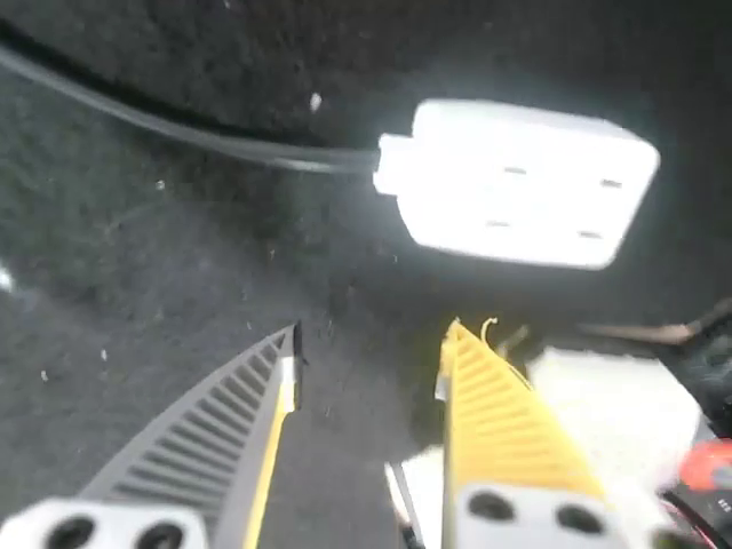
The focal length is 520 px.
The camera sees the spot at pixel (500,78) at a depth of 12.1 centimeters.
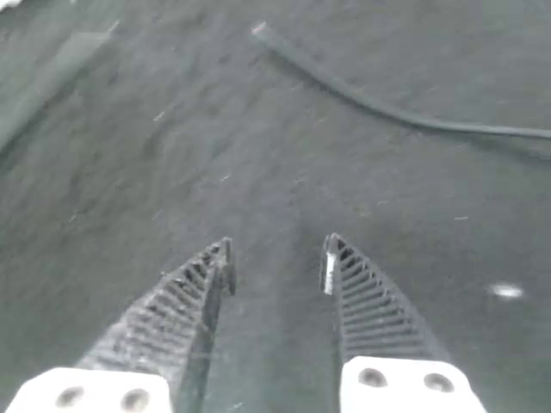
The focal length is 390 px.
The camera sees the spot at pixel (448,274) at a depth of 15.2 centimeters.
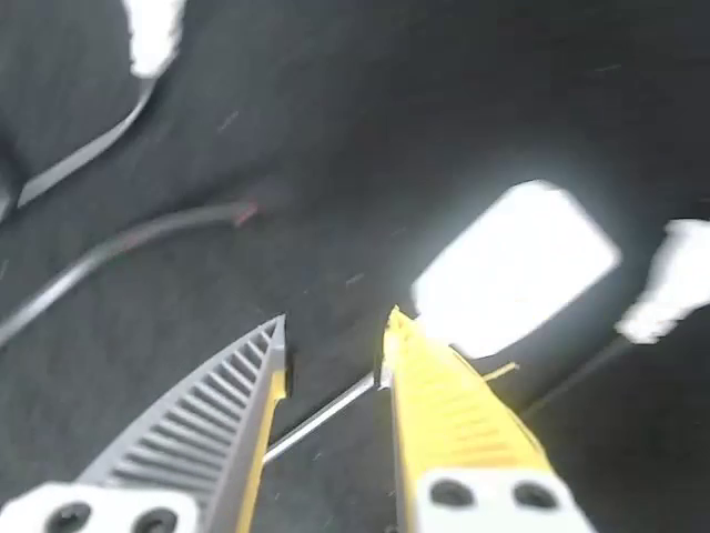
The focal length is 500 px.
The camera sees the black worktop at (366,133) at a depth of 15.4 centimeters.
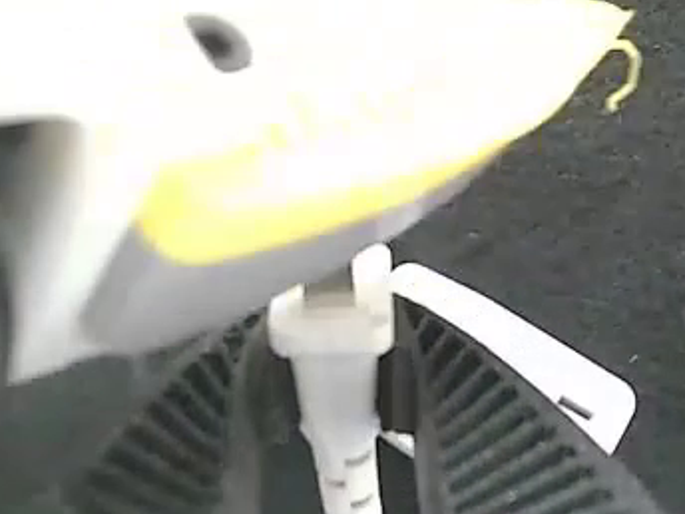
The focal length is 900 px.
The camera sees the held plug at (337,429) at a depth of 12.3 centimeters.
